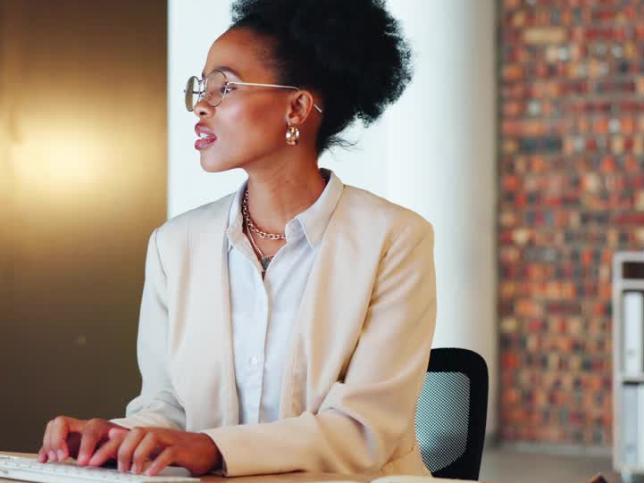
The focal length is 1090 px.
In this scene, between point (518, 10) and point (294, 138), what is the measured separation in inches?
150

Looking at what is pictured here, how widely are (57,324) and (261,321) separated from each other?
1.05 metres

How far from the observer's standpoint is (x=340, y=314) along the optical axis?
64.9 inches

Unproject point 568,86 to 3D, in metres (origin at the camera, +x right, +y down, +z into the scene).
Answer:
(1.20, -0.76, 5.32)

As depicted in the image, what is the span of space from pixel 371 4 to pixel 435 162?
3.20m

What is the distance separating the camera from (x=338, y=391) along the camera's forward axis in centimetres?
155

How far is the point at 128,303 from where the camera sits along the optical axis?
2.82 metres

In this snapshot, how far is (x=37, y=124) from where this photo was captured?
249cm

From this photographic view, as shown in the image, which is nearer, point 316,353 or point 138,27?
point 316,353

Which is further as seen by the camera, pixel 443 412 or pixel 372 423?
pixel 443 412

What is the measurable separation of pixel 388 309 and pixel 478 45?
149 inches

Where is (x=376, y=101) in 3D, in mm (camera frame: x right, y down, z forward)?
(100, -257, 1992)

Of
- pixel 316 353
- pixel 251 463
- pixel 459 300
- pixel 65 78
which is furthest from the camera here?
pixel 459 300

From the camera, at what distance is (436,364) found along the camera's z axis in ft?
6.05

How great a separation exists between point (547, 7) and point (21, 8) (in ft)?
11.3

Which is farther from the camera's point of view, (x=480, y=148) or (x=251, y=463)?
(x=480, y=148)

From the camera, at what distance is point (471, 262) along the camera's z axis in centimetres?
516

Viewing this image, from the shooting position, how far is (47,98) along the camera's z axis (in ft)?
8.26

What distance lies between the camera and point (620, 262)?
15.3 ft

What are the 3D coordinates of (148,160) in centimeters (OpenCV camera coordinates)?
(-46, -22, 287)

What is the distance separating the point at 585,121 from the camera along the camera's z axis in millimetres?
5294

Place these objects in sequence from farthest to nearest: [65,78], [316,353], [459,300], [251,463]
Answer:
1. [459,300]
2. [65,78]
3. [316,353]
4. [251,463]

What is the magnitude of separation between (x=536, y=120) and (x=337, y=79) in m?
3.61
